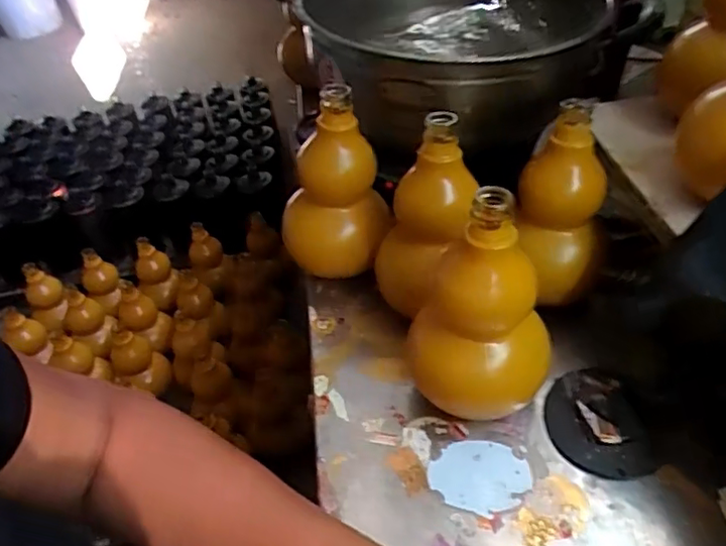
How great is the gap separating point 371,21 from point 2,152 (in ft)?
3.833

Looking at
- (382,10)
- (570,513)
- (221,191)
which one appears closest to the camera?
(570,513)

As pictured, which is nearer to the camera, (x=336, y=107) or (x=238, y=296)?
(x=336, y=107)

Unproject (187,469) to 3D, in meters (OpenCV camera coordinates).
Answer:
(-0.097, 0.108, 0.341)

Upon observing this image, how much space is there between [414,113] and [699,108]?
0.236m

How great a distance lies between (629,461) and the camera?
1.420 feet

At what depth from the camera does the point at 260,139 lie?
1.400 meters

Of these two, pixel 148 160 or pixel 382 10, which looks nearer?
pixel 382 10

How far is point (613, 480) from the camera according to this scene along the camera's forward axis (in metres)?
0.428

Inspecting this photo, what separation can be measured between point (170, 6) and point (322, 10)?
2.103 meters

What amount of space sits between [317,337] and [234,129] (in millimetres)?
985

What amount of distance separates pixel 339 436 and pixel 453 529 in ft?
0.347

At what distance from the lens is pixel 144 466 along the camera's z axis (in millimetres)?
341

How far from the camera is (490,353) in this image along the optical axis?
41.8 centimetres

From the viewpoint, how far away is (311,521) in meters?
0.325

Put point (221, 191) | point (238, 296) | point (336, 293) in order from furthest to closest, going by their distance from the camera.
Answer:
point (221, 191)
point (238, 296)
point (336, 293)

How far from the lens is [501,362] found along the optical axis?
422 mm

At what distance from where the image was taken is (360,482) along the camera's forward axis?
1.421 feet

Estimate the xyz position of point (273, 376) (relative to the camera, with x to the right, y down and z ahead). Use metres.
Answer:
(-0.150, 0.175, 1.040)

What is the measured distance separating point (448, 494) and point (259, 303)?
76.5cm

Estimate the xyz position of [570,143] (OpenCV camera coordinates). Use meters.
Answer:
(0.158, -0.099, 0.472)

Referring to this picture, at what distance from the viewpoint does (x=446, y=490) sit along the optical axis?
42.7cm
